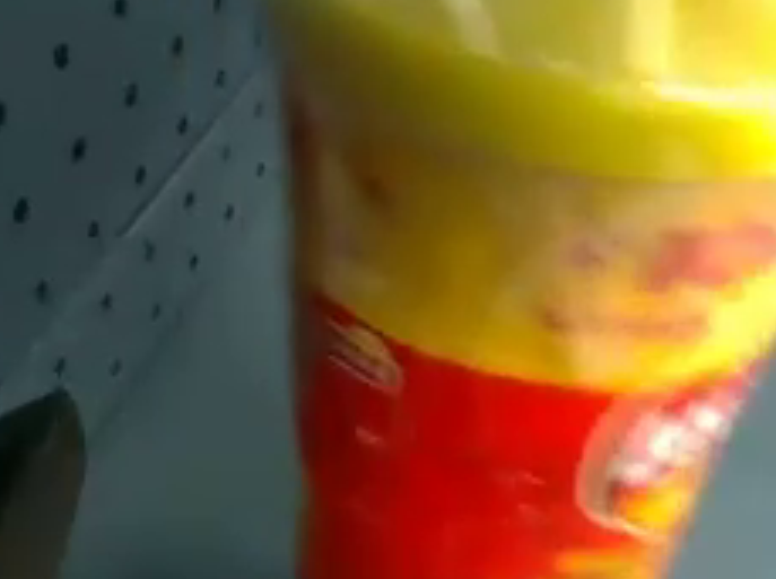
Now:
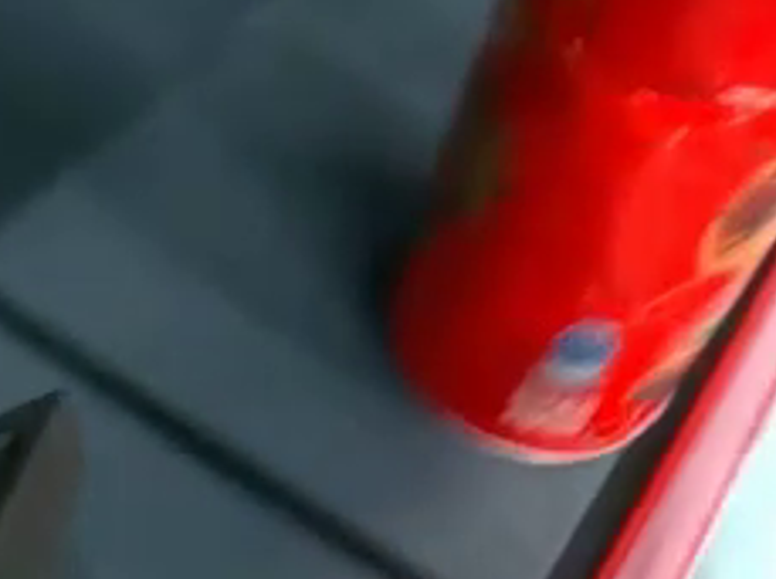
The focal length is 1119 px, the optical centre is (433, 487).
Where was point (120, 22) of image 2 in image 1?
out of view
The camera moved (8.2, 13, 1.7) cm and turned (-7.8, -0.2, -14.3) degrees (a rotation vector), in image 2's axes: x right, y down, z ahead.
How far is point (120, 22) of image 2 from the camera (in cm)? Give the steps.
Same point in image 1: out of view, so can't triangulate
Depth by eye ≈ 27.7 cm
